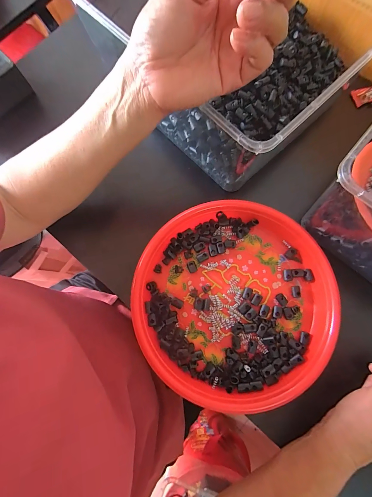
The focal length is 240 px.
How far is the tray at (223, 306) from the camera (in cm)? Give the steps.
Endpoints: (235, 199), (235, 414)
True span ≈ 26.6 cm
Apparent span = 414 - 199 = 215 px
Depth = focal length * true span / apparent span = 240 * 26.6 / 215 = 29.7 cm
